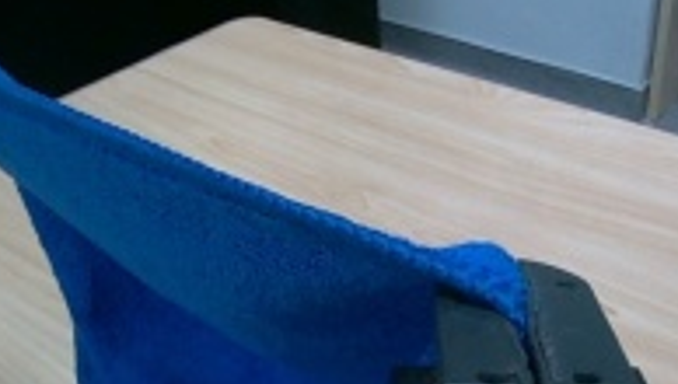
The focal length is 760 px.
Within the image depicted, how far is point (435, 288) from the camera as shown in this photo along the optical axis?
114 mm

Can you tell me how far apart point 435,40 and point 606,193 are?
5.044 feet

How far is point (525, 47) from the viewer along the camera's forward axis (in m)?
1.782

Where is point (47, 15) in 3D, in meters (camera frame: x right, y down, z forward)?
(-0.413, -0.249, 1.190)

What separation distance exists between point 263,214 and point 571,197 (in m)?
0.369

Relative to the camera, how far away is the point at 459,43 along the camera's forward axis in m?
1.909

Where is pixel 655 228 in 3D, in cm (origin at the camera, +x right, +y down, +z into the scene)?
(18.8, 2.1, 43.0)

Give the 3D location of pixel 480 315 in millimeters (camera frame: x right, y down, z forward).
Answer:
(19, 16, 98)

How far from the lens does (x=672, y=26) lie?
5.135 feet

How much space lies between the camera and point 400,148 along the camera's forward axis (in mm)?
540

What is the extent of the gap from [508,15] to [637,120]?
387 mm

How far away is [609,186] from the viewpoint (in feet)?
1.547

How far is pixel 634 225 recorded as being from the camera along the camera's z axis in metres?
0.435

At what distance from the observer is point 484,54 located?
73.79 inches

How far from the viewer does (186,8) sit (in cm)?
134.9
